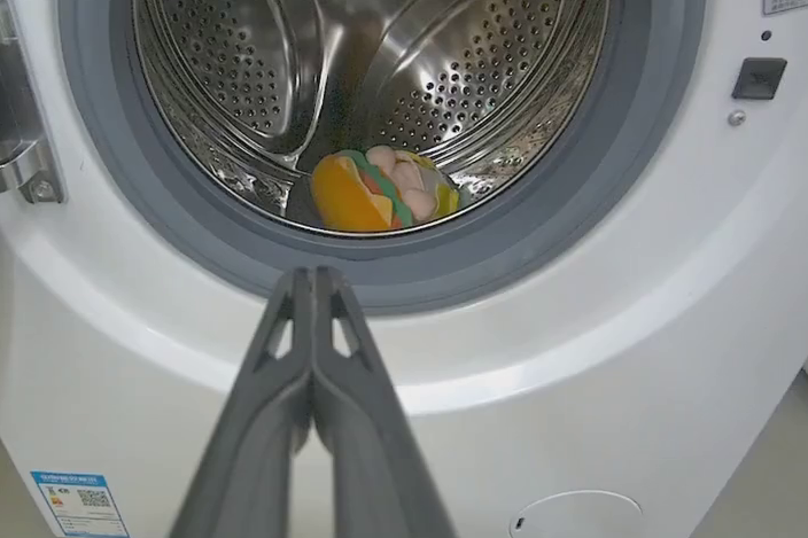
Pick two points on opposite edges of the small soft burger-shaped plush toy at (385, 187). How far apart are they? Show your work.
True size ≈ 14.7 cm
Opposite edges: (313, 198), (447, 179)
Apparent size = sqrt((447 - 313)^2 + (198 - 179)^2) = 135 px
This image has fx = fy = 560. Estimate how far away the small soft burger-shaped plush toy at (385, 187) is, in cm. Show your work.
Depth = focal length * true size / apparent size = 560 * 14.7 / 135 = 61.0 cm
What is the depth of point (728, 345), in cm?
37.1
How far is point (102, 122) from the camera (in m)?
0.330
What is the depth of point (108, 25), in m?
0.301
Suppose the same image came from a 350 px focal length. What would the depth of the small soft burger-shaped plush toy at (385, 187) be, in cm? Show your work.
Depth = focal length * true size / apparent size = 350 * 14.7 / 135 = 38.1 cm
